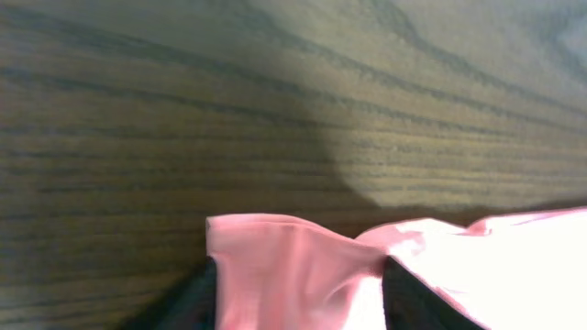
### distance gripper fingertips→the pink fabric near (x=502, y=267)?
0.116 m

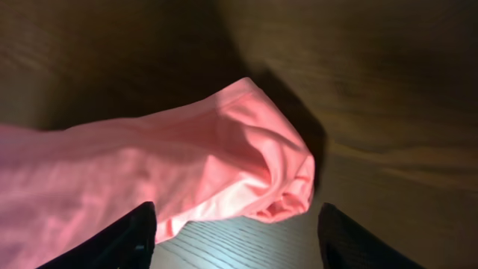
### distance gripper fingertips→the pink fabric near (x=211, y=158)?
0.109 m

